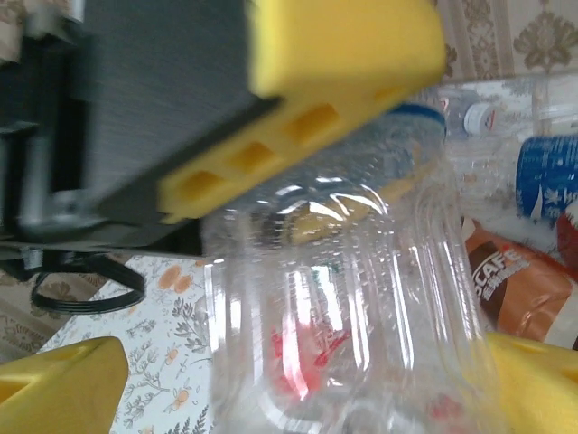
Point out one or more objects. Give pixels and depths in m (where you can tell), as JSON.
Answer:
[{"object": "clear ribbed bottle", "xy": [343, 298]}, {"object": "blue-labelled bottle", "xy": [546, 175], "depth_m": 0.246}]

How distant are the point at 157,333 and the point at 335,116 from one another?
0.432m

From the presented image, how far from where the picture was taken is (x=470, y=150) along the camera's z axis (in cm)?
38.0

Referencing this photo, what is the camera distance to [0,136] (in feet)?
0.242

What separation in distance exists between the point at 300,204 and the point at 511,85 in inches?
18.22

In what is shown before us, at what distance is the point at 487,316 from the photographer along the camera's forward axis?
0.214 meters

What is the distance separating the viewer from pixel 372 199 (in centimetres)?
7.4

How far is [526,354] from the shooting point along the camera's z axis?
7.5cm

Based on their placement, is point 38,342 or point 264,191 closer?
point 264,191

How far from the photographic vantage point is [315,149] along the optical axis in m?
0.069

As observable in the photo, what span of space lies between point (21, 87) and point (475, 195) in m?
0.351

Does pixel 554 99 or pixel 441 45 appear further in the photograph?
pixel 554 99

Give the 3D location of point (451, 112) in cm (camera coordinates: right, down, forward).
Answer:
(16.8, -11.0, 37.0)

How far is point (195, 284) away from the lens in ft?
1.502

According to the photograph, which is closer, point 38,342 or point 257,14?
point 257,14

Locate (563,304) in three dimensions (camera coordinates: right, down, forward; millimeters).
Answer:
(141, 45, 181)

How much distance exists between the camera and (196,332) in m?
0.395

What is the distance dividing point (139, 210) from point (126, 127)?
0.015 m
